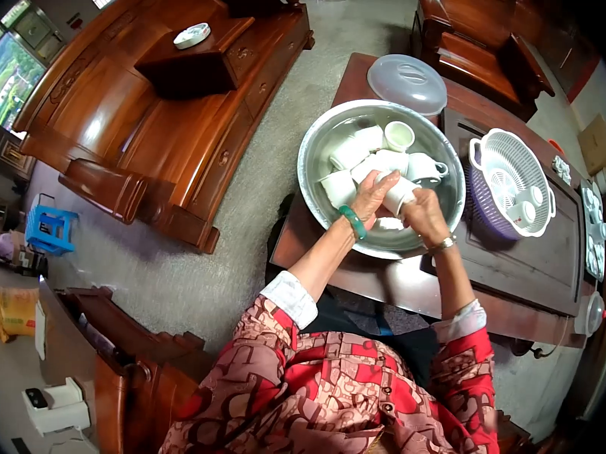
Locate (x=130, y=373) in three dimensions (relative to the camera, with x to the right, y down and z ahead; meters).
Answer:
(-0.527, 0.466, 0.470)

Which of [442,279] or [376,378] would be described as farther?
[442,279]

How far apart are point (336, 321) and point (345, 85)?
0.64 m

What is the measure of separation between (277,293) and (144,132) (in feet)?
3.70

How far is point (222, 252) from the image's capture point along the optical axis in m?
1.07

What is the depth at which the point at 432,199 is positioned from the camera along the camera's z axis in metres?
0.32

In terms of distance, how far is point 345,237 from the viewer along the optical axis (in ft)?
1.18

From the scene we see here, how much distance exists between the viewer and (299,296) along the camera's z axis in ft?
1.02

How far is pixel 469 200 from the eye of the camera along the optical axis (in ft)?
1.53

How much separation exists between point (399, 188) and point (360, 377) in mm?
279

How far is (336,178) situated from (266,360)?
0.36 metres

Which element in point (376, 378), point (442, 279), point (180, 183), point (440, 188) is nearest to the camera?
point (376, 378)

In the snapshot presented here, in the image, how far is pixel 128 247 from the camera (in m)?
1.11

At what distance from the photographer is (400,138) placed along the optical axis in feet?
1.53

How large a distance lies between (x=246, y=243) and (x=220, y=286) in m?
0.24

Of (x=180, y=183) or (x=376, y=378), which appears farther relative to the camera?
(x=180, y=183)

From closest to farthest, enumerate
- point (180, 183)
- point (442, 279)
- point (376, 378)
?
point (376, 378)
point (442, 279)
point (180, 183)

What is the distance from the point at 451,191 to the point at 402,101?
30.5 centimetres

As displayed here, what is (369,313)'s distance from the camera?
0.87 meters

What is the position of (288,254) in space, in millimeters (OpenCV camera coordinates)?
(-30, 56, 480)

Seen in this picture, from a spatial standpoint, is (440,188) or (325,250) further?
(440,188)

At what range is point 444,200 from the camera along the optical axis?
42.8 cm

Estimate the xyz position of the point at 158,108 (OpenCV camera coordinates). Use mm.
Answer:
(-712, -599, 895)
